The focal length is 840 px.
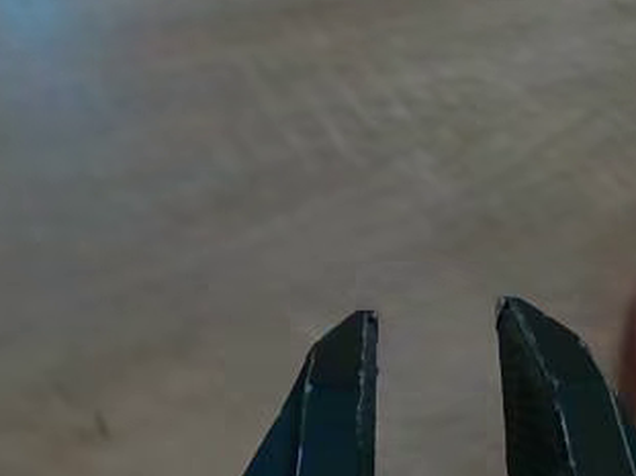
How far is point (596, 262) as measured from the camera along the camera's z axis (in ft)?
0.74

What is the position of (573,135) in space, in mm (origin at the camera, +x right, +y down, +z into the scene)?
(82, -33, 265)

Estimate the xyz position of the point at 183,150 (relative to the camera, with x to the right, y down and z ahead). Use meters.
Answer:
(-0.038, -0.025, 0.240)

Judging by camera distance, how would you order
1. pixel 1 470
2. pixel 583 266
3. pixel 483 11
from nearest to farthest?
pixel 1 470 < pixel 583 266 < pixel 483 11

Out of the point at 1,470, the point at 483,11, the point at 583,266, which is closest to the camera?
the point at 1,470

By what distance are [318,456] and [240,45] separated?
0.722 ft

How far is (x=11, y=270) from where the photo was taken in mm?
203

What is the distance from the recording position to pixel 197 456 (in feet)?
0.57

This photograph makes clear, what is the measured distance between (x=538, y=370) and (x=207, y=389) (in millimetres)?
113

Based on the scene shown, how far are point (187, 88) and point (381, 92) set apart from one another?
0.202ft

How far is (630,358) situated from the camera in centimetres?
20.3

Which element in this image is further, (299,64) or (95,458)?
(299,64)

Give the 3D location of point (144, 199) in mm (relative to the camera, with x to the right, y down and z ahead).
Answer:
(-46, -10, 225)

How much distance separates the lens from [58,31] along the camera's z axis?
0.27 m

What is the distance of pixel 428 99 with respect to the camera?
0.27 m

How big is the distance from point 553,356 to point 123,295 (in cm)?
13.5

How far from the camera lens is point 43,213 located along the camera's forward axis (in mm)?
217

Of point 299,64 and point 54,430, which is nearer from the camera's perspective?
point 54,430

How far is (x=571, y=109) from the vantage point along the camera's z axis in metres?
0.28

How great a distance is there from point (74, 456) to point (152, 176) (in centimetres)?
8.5

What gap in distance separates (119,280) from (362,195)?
7.2cm

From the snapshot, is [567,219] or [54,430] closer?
[54,430]

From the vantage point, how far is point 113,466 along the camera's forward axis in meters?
0.17
